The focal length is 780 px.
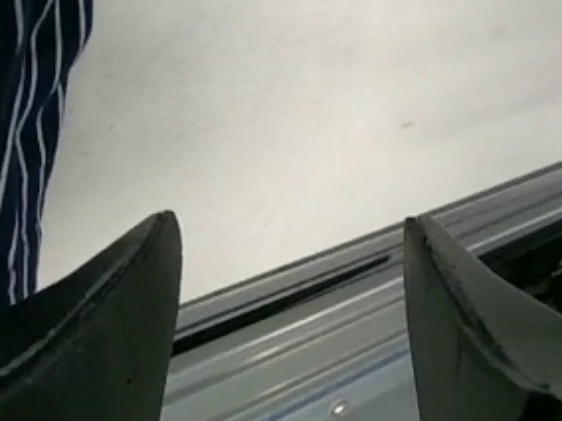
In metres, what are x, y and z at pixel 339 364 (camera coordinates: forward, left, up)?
(0.413, -0.031, -0.079)

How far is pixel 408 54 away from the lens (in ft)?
0.998

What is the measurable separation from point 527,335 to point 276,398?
0.319 m

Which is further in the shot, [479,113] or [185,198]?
[479,113]

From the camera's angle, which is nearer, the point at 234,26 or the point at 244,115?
the point at 234,26

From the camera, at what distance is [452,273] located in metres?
0.110

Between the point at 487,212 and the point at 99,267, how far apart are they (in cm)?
32.4

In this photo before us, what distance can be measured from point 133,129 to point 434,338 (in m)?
0.158

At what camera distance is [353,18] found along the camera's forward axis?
0.276 m

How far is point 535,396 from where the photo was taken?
0.066 metres

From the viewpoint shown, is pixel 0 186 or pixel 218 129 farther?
pixel 218 129

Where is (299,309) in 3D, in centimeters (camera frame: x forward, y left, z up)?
(36.9, -0.9, -4.5)

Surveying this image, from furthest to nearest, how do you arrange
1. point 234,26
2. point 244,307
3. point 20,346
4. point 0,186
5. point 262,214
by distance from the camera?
point 244,307 → point 262,214 → point 234,26 → point 0,186 → point 20,346

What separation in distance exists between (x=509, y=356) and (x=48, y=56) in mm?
155

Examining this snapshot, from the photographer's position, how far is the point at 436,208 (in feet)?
1.245

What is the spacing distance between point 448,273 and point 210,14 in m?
0.155

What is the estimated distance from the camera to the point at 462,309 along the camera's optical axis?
97 millimetres

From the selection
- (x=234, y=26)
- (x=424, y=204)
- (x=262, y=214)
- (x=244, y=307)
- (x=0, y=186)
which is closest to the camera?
(x=0, y=186)

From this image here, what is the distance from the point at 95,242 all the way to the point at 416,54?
0.469 feet

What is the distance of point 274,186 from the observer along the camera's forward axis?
0.303 m

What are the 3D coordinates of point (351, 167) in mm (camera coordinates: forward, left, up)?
(323, -29, 18)

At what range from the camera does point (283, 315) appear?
0.364 m

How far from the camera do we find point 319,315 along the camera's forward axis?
379 mm
